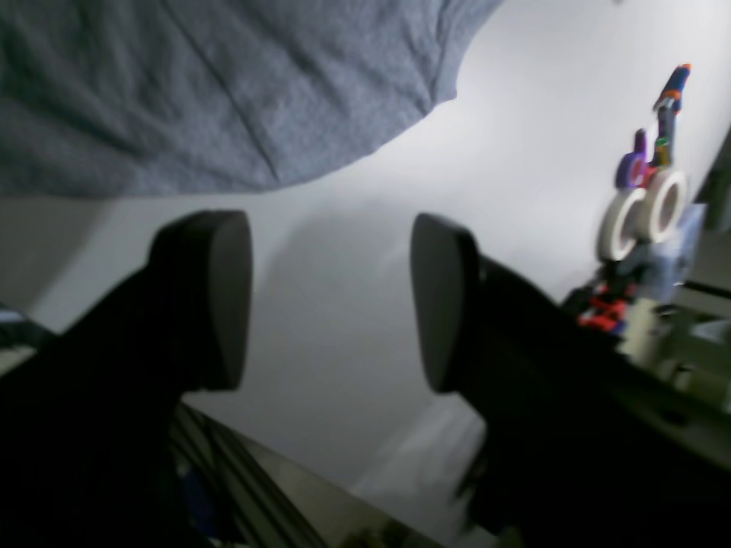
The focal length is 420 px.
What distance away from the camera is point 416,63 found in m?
0.294

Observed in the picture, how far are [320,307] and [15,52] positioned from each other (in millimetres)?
214

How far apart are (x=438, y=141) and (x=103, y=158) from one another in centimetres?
24.1

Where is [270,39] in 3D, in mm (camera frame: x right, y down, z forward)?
(-50, -124, 217)

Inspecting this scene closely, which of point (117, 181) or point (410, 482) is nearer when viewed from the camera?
point (117, 181)

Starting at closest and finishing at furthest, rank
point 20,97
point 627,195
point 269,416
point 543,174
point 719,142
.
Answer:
point 20,97
point 269,416
point 543,174
point 627,195
point 719,142

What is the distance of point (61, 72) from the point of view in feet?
0.526

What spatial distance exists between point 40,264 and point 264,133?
12.7cm

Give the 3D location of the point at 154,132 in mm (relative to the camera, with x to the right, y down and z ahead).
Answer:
(-100, -67, 190)

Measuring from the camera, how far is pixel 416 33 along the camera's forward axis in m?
0.286

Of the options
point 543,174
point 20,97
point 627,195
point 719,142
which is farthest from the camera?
point 719,142

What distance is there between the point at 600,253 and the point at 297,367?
605 mm

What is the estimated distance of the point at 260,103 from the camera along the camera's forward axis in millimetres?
222

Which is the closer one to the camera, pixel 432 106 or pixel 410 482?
pixel 432 106

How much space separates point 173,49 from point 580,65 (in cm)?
44.5

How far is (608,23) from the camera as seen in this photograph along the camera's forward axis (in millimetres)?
488

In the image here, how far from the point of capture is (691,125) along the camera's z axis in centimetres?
87.2

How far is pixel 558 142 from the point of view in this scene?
0.488 metres

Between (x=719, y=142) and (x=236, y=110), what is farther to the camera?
(x=719, y=142)

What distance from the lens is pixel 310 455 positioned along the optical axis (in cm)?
34.7

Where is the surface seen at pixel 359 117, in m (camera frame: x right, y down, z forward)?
(-0.004, -0.102, 0.273)

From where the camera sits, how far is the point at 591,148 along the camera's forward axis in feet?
1.840
